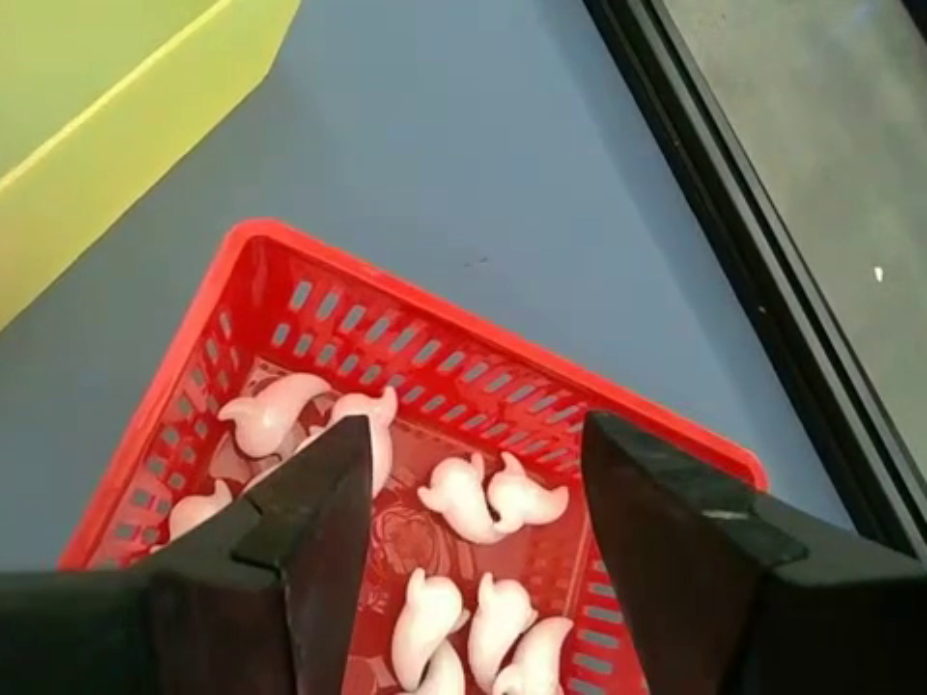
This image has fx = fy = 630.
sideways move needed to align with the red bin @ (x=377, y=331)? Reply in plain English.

To be in line with the red bin @ (x=377, y=331), the fingertips should slide 2.0 centimeters to the left.

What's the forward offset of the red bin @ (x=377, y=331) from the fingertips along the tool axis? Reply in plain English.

The along-axis distance from the fingertips to the red bin @ (x=377, y=331) works out to 5.7 centimeters.

